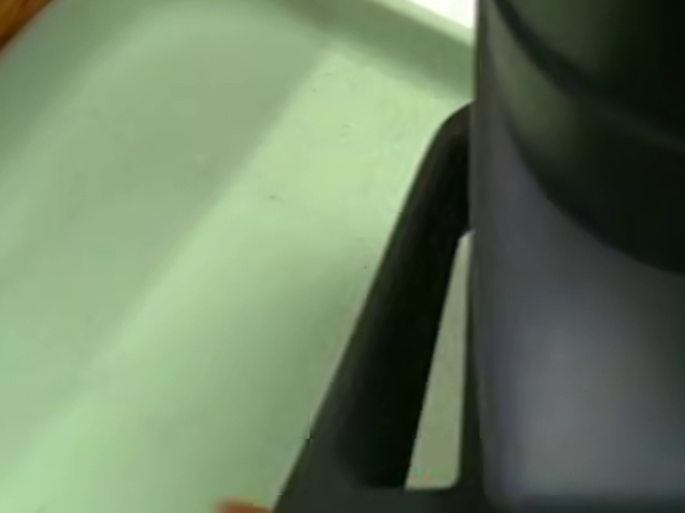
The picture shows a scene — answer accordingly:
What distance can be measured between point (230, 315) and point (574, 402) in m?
0.130

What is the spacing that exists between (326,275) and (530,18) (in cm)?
13.6

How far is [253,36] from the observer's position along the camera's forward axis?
21.0 centimetres

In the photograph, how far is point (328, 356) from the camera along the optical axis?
7.26 inches

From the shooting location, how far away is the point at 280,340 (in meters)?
0.187

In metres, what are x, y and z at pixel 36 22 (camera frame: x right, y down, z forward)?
(-0.051, -0.040, 0.207)

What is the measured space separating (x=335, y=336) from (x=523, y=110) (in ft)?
0.407

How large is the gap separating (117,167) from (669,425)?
156mm

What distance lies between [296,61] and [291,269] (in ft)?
0.130

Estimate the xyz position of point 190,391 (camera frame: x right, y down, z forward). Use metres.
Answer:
(-0.022, 0.021, 0.188)

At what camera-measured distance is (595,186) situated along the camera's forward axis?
0.202ft

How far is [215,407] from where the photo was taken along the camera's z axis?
7.31 inches

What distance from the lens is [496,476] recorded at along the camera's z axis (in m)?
0.065

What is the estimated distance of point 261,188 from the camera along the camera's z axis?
0.652ft

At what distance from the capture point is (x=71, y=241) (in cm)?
20.3

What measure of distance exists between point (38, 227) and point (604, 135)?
0.528 ft

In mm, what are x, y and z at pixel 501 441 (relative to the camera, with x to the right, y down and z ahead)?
(9, 11, 65)

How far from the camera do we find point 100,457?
0.187 meters
